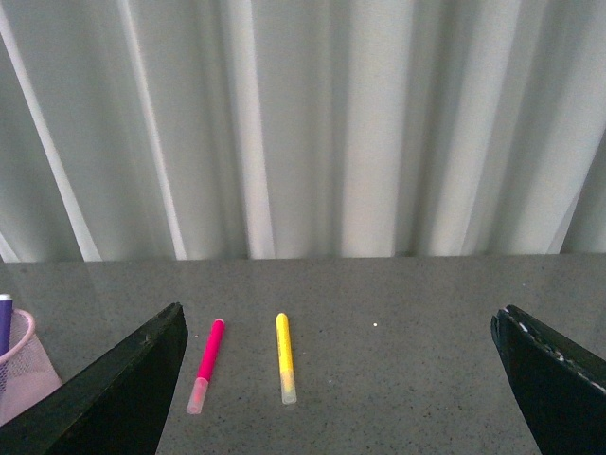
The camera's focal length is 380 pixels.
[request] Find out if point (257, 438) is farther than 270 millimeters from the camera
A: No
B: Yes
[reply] B
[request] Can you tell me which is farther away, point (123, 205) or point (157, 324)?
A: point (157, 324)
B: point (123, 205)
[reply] B
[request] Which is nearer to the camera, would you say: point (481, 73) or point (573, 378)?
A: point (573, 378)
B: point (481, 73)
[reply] A
